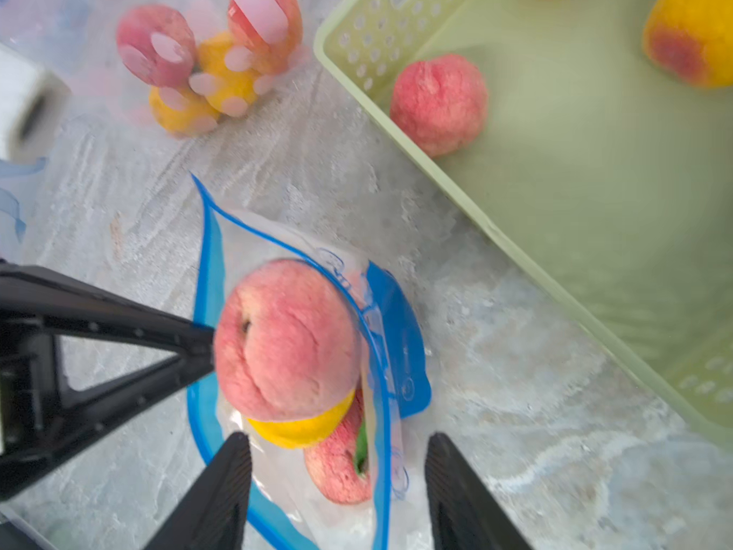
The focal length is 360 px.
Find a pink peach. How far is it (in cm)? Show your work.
Pixel: (440, 97)
Edge pixels: (407, 66), (476, 136)
Size in pixels = √((476 − 407)² + (136 − 66)²) = 98 px
True size ≈ 6.8 cm
Depth = focal length × true size / size in pixels = 360 × 6.8 / 98 = 25.0 cm
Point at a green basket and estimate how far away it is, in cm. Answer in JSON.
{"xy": [630, 182], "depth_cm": 24.1}
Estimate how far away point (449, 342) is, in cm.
26.3
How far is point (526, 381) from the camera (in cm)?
23.9
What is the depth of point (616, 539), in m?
0.205
